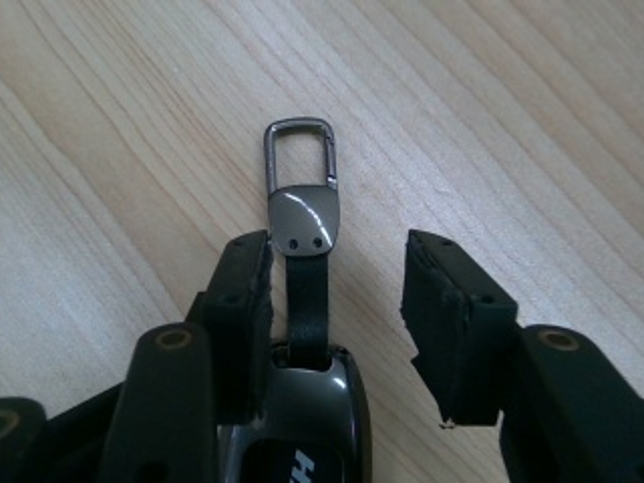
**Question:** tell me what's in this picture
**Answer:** a black gripper with its jaws open is over a light wooden surface, where a shiny dark key fob lies with a black strap and a metal clip attached.

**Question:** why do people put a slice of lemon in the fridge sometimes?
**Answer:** it can help cut down on bad smells.

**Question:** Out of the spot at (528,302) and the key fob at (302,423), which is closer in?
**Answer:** The key fob at (302,423).

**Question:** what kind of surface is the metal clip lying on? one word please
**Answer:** wood

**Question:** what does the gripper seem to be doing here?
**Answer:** it looks like it's lining up to grab the key fob or its strap.

